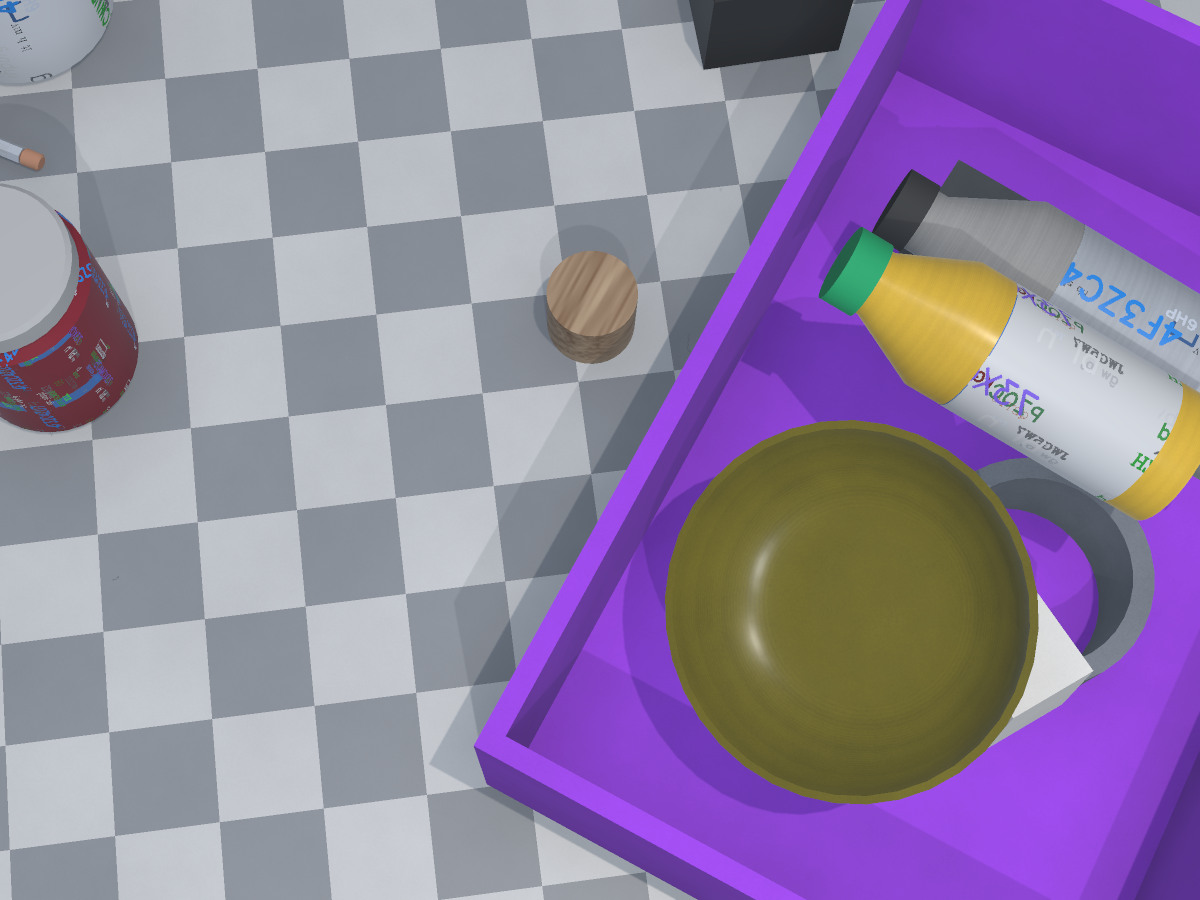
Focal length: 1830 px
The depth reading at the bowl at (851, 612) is 0.681 metres.
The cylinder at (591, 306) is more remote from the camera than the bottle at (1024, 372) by 0.122 metres.
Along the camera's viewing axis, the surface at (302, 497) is 0.779 metres out.
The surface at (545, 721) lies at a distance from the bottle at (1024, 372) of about 0.245 metres.
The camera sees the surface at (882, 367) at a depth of 0.799 metres.
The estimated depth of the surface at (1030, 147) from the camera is 0.830 metres.
